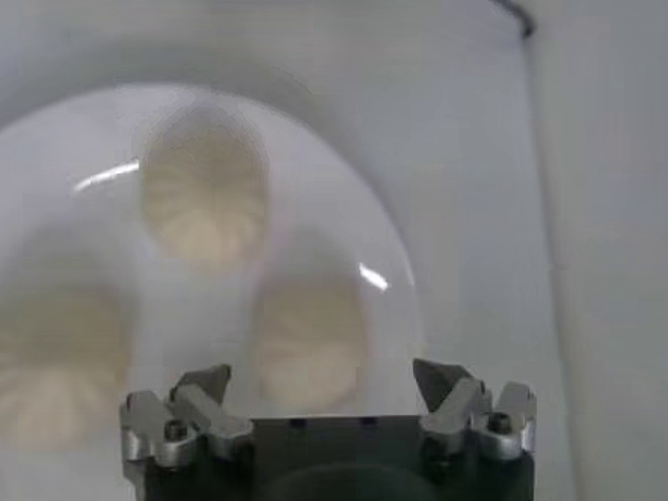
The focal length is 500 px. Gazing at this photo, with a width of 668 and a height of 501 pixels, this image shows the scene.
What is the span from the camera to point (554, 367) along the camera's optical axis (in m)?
0.452

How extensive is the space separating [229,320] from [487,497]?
0.219 m

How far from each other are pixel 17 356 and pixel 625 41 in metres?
0.481

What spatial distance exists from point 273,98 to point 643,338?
33.6 cm

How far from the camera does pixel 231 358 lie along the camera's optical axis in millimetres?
320

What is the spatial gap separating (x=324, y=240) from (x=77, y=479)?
213mm

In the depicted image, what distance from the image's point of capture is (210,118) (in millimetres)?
316

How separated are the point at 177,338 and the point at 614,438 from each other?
1.181 ft

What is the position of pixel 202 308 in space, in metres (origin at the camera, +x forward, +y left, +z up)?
(0.317, 0.085, -0.038)

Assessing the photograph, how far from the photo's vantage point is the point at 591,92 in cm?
43.0

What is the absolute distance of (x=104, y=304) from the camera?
0.943 feet

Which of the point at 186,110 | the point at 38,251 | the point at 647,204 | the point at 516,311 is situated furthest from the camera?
the point at 516,311

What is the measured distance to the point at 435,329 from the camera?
15.78 inches

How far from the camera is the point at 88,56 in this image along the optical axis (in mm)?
310

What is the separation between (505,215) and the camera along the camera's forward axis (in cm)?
45.2

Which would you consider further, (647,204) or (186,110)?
(647,204)

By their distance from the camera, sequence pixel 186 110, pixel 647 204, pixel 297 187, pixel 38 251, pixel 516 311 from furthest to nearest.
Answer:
pixel 516 311 > pixel 647 204 > pixel 297 187 > pixel 186 110 > pixel 38 251

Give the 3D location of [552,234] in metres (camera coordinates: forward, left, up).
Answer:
(0.463, -0.199, 0.014)

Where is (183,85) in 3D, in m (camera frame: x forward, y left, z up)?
(0.336, 0.103, 0.112)

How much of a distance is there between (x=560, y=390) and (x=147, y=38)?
44.1 centimetres

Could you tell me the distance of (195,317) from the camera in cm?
31.3

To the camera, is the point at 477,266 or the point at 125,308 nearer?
the point at 125,308

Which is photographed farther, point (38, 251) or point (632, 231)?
point (632, 231)
